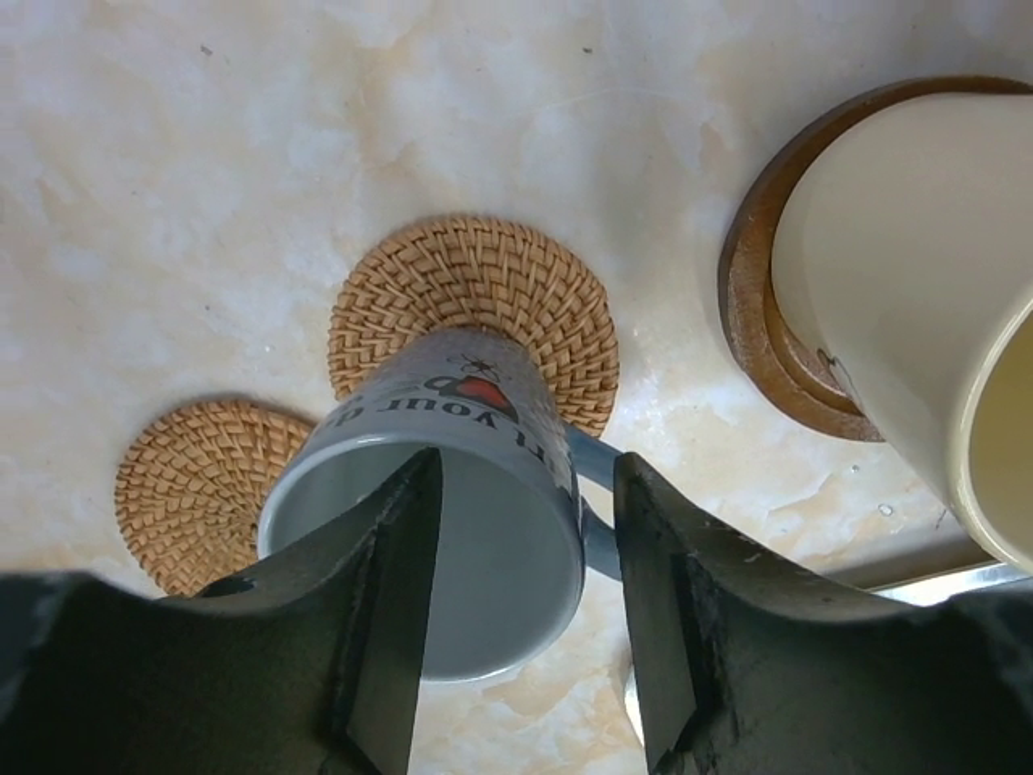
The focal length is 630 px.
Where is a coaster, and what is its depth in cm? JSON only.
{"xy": [496, 275], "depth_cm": 19.8}
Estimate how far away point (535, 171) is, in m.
0.188
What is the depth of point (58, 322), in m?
0.217
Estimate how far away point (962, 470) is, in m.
0.103
